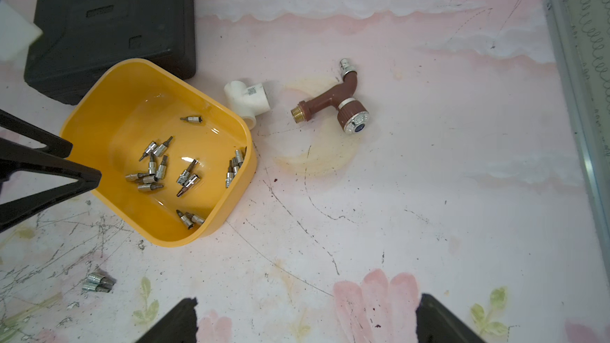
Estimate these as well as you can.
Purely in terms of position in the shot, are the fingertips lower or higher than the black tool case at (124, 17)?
lower
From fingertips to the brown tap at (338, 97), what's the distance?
277 millimetres
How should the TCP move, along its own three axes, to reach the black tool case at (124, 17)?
265 millimetres to the left, 127 millimetres up, 335 millimetres forward
